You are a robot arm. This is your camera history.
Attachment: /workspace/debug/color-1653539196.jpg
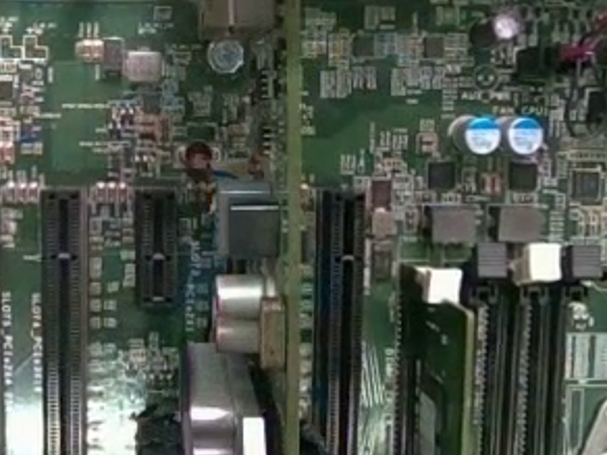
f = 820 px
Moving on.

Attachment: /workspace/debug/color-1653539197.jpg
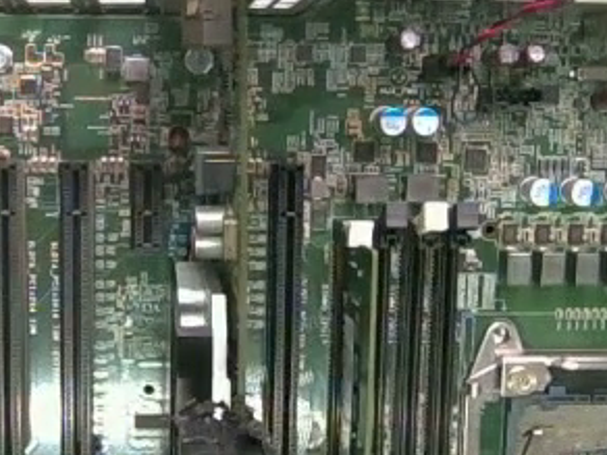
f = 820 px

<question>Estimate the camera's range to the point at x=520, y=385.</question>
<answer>261 mm</answer>
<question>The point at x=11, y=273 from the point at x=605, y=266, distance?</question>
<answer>177 mm</answer>
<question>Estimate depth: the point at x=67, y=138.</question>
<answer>232 mm</answer>
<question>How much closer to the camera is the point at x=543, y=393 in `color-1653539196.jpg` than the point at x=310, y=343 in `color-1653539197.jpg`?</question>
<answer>54 mm</answer>
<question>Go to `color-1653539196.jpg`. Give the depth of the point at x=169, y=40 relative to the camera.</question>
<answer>178 mm</answer>
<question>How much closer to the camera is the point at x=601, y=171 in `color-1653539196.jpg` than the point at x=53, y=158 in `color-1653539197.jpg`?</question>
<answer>34 mm</answer>
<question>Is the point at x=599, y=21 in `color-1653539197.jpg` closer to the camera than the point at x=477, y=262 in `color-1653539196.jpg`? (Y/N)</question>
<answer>N</answer>
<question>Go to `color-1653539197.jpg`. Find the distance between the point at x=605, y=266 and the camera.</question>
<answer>261 mm</answer>
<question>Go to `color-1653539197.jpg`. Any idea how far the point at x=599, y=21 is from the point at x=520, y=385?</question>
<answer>109 mm</answer>
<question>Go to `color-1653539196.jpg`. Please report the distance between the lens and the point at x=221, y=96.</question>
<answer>182 mm</answer>
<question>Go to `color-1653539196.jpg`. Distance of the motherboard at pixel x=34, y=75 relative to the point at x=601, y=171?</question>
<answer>131 mm</answer>
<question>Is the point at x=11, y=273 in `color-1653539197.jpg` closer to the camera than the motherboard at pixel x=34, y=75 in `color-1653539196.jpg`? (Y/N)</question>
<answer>N</answer>
